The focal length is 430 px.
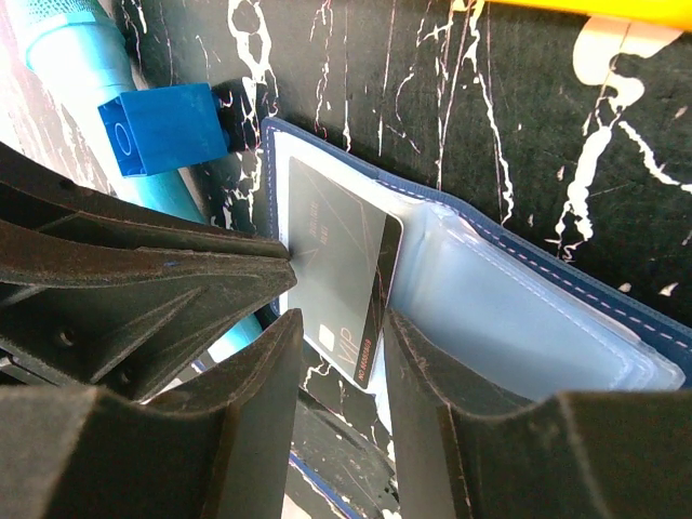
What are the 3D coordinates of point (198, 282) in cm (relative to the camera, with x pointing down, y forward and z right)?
(0.6, 14.5, -5.1)

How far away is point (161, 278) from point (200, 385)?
64 millimetres

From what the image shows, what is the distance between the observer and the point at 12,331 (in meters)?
0.117

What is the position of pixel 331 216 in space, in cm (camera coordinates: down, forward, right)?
(-1.6, 14.8, -0.5)

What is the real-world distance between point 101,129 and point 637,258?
23.2 centimetres

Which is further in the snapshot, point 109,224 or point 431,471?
point 109,224

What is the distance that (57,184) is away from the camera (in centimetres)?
13.9

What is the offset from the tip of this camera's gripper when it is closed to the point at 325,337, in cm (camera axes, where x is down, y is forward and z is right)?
(1.2, 3.5, -0.7)

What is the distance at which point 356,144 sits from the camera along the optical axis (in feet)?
0.467

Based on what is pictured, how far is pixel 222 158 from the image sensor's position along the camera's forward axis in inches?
8.13

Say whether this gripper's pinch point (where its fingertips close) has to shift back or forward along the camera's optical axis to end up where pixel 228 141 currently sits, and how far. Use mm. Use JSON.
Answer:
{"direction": "forward", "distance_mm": 46}

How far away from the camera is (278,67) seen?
0.507ft

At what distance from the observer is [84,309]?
5.28 inches

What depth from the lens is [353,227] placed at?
0.141 meters

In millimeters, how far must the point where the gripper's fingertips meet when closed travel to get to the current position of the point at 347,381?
65

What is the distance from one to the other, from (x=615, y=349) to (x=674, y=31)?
6.2 centimetres

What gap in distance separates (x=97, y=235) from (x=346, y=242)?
8.5cm

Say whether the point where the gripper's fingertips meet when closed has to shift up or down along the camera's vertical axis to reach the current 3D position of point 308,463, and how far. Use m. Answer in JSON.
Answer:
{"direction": "down", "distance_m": 0.114}

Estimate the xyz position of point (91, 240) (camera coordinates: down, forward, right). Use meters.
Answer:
(-0.008, 0.143, -0.087)

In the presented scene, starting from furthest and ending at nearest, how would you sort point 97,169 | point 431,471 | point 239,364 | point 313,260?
point 97,169 > point 313,260 > point 239,364 > point 431,471

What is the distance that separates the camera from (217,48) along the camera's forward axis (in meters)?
0.176

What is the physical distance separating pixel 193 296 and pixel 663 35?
0.143m

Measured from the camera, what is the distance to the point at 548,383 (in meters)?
0.106

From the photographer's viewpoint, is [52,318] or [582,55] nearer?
[582,55]

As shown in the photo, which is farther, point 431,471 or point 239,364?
point 239,364

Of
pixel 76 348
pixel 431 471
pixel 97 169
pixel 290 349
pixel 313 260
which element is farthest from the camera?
pixel 97 169

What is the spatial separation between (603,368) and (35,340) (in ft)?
0.497
